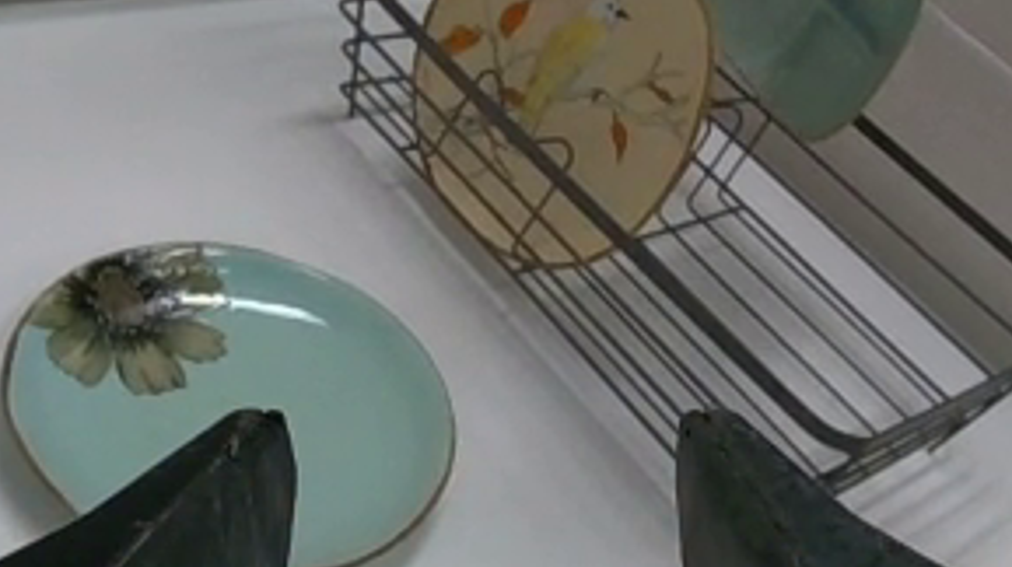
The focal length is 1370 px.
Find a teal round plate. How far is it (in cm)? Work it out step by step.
Location: (152, 341)
Opposite edges: (18, 332), (448, 470)
Apparent span = sqrt((448 - 18)**2 + (470 - 332)**2) = 452 px
Real span ~ 19.5 cm
Distance = focal length * real span / apparent span = 1370 * 19.5 / 452 = 59.1 cm
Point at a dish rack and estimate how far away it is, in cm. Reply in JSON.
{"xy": [866, 351], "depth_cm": 84.3}
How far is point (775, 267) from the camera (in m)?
0.875
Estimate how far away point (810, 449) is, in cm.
74.5
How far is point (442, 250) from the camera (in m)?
0.762
